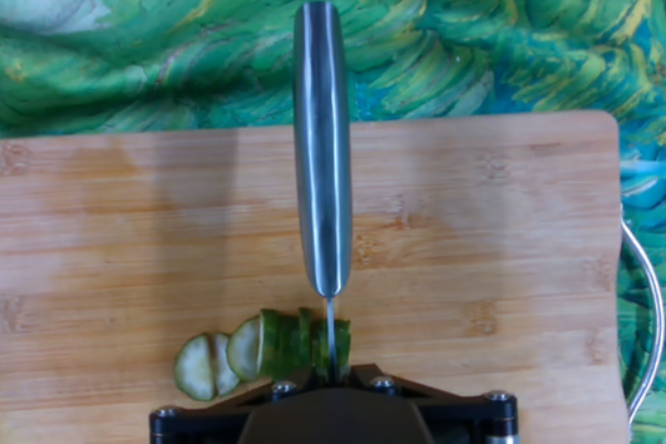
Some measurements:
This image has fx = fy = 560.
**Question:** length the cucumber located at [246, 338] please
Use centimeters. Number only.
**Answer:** 2.9

